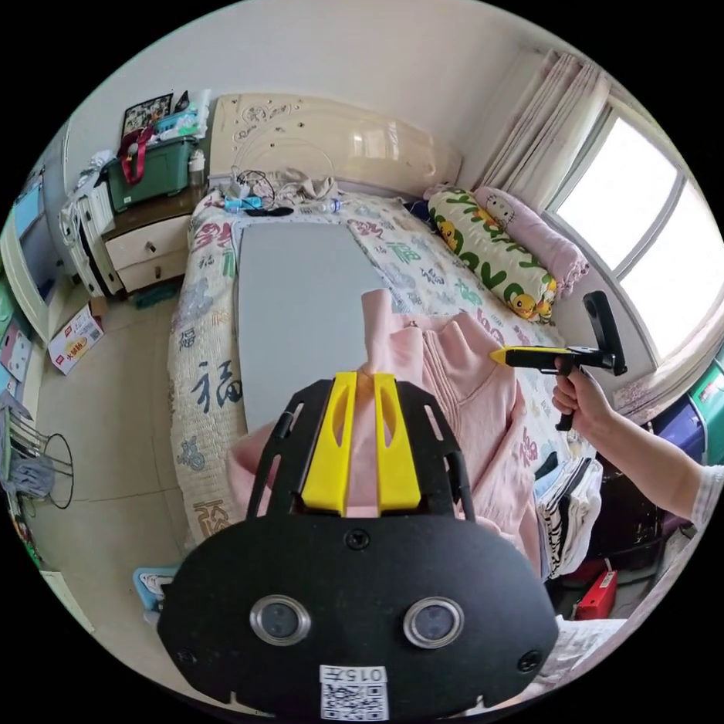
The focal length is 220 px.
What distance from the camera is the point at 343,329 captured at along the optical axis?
23.67 inches

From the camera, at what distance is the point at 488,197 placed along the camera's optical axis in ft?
3.672

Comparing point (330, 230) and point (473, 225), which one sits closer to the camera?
point (330, 230)

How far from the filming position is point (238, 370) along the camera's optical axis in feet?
1.512

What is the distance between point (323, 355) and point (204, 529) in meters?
0.479

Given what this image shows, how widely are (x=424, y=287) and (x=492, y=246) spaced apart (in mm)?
673

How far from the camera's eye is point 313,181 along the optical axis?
3.354ft

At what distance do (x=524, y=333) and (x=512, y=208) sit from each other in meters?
0.863

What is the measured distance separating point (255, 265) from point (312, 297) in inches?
9.74

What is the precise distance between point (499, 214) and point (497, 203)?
0.306ft

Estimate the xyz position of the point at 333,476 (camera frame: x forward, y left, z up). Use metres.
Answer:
(0.067, 0.010, -0.038)

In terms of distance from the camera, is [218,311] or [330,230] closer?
[218,311]

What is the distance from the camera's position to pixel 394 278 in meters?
0.834

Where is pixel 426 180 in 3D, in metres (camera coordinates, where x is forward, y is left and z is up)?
(1.581, -0.604, 1.722)

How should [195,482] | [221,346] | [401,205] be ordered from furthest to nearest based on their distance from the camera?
1. [401,205]
2. [221,346]
3. [195,482]

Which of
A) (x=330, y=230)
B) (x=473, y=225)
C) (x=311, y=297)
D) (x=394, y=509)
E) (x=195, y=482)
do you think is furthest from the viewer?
(x=473, y=225)

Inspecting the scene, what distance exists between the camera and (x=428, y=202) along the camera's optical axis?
1336 millimetres

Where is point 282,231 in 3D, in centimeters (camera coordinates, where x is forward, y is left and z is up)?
(80.2, 34.1, 55.9)

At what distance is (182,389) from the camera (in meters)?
0.405

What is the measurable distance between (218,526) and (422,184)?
99.89 inches

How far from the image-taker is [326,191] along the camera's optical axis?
1.048 metres

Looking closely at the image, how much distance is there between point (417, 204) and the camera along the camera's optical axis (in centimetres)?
142.9

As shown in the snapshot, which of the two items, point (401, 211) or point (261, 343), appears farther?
point (401, 211)
